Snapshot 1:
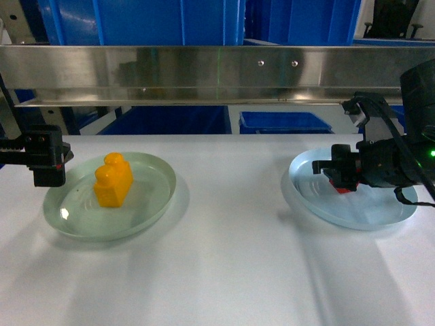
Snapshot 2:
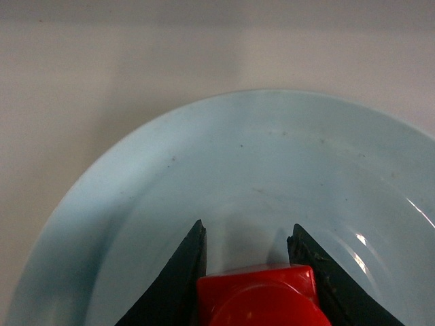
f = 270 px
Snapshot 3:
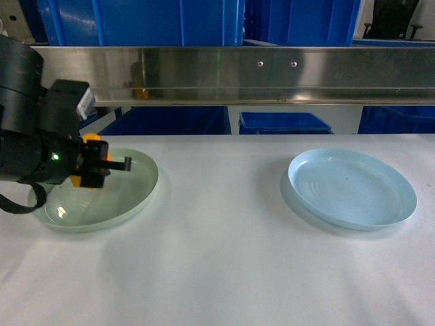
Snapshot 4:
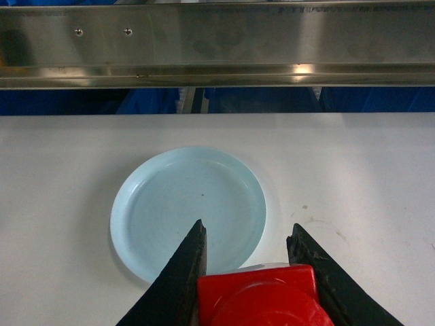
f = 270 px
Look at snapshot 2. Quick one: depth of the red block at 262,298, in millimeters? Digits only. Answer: 63
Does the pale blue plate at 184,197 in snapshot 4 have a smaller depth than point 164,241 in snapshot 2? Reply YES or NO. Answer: NO
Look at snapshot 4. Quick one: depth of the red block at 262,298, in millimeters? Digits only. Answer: 63
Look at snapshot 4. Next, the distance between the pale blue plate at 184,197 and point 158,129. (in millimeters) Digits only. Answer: 140
